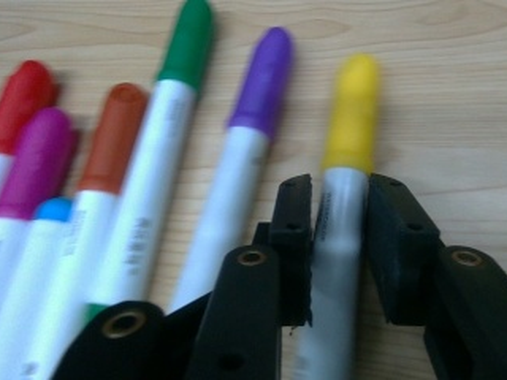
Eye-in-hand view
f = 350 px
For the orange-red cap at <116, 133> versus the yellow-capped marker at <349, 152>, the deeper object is the orange-red cap.
